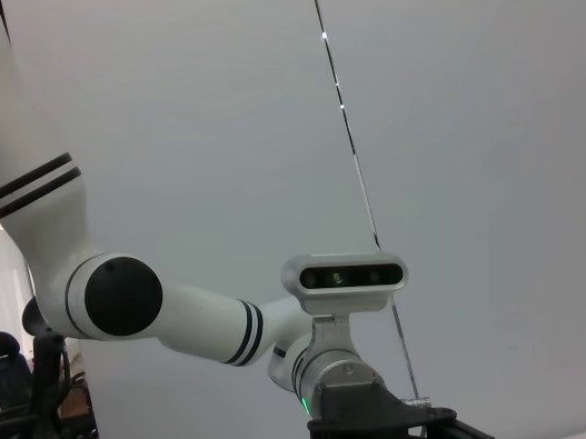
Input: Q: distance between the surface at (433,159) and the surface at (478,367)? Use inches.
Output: 11in.
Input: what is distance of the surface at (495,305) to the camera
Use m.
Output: 0.90m.
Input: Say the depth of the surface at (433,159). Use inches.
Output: 36in.
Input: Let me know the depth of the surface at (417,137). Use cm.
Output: 91cm.
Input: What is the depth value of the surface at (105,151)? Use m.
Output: 0.91m.
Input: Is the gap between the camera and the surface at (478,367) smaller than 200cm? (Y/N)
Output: Y.
